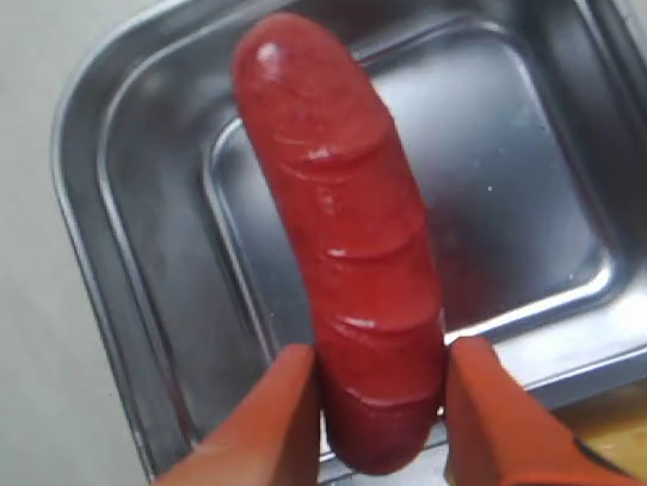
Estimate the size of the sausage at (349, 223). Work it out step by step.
True size ≈ 8.5 cm
Edges: (291, 13), (414, 456)
Size in pixels = √((414 − 291)² + (456 − 13)²) = 460 px
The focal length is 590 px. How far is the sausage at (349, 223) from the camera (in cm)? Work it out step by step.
Distance = focal length × true size ÷ size in pixels = 590 × 8.5 ÷ 460 = 10.9 cm
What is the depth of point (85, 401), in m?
0.226
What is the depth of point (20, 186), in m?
0.235
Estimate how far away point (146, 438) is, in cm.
14.2
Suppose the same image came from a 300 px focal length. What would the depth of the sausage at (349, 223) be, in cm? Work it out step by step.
Distance = focal length × true size ÷ size in pixels = 300 × 8.5 ÷ 460 = 5.5 cm
